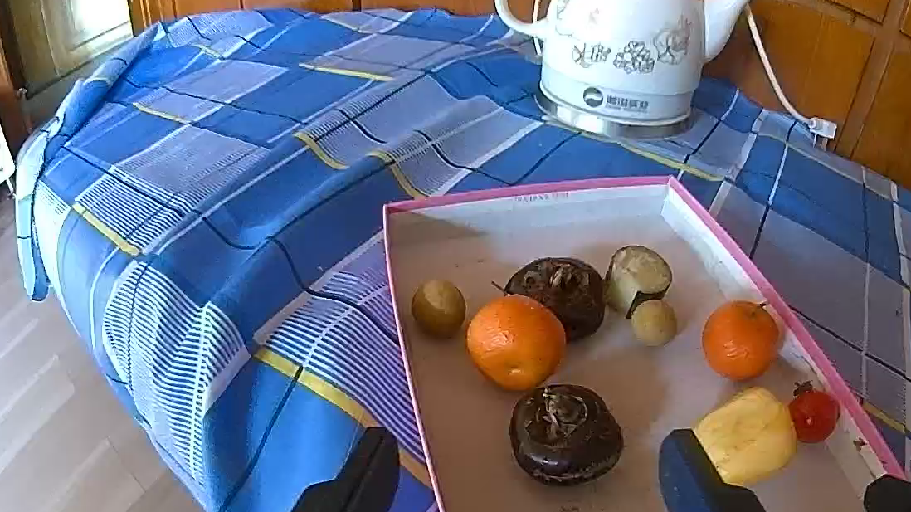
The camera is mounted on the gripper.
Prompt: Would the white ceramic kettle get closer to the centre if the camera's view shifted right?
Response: Yes

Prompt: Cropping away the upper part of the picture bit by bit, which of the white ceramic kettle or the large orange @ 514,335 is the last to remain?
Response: The large orange

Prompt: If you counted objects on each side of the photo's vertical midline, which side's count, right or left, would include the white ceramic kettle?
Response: Right

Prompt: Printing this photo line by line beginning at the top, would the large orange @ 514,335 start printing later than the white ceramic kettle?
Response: Yes

